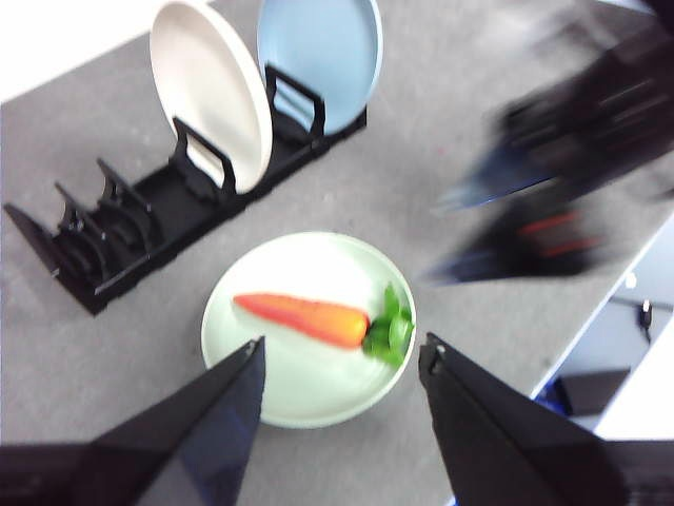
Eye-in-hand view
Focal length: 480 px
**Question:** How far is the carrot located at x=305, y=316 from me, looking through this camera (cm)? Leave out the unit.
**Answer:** 45.1

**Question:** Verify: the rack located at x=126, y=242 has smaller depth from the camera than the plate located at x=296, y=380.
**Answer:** No.

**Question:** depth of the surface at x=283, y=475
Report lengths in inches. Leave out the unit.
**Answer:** 15.7

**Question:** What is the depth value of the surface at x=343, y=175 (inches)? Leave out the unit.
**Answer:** 23.3

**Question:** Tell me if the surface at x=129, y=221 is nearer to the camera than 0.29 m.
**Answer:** No.

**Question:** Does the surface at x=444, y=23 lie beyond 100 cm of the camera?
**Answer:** No.

